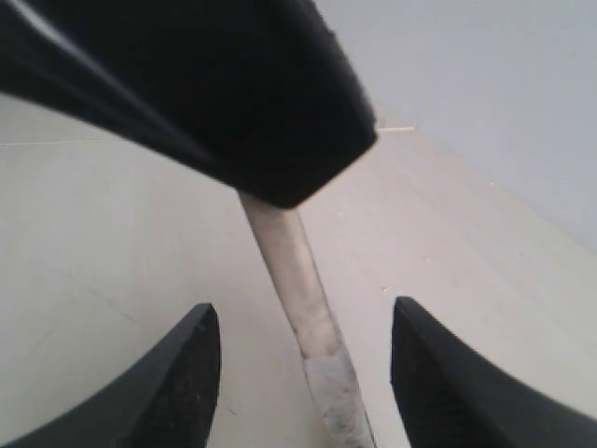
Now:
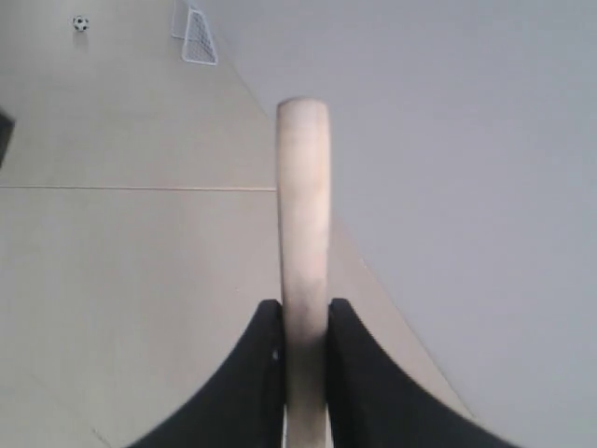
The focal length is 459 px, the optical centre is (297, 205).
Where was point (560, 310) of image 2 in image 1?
out of view
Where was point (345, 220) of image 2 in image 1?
[451, 138]
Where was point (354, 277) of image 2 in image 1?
[475, 191]
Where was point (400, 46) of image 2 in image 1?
out of view
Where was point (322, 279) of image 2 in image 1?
moved
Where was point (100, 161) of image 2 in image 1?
hidden
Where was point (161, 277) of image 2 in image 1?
[237, 198]
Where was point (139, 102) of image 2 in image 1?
hidden
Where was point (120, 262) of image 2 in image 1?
[189, 187]
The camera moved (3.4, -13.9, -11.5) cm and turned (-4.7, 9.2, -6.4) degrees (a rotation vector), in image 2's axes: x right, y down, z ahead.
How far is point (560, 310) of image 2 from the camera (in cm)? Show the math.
Same point in image 1: out of view, so can't triangulate
Depth by eye ≈ 39.0 cm
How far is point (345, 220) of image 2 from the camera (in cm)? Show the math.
Same point in image 1: (451, 138)
Lens distortion: small
Corrected for the turn = (451, 138) rotated by (4.7, -9.2, 6.4) degrees = (382, 116)
Parallax in y = 116 − 220 = -104 px
Pixels from centre = 116 − 205 = -89 px
Depth = (focal length × move down − pixels from centre × move ahead) / parallax = (459 × (-13.9) − (-89) × (-11.5)) / (-104) = (-6380.1 − 1023.5) / (-104) = -7403.6 / (-104) = 71.2 cm
